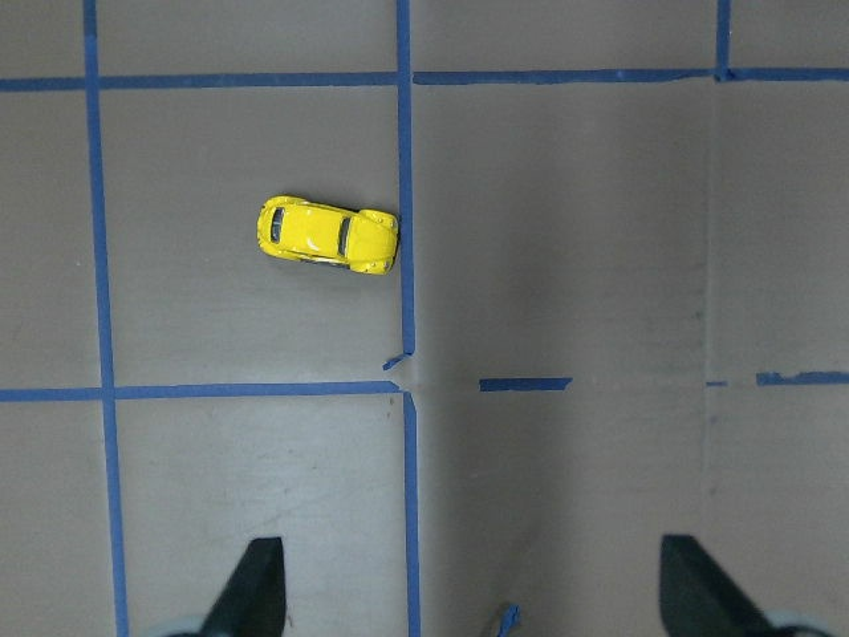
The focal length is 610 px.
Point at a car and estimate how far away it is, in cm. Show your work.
Pixel: (299, 228)
Opposite edges: (257, 222), (397, 246)
Apparent span = sqrt((397 - 257)^2 + (246 - 222)^2) = 142 px
Real span: about 10.7 cm
Distance = focal length * real span / apparent span = 610 * 10.7 / 142 = 46.0 cm
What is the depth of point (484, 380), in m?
0.496
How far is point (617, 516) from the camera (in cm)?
50.5
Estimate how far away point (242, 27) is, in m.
0.474
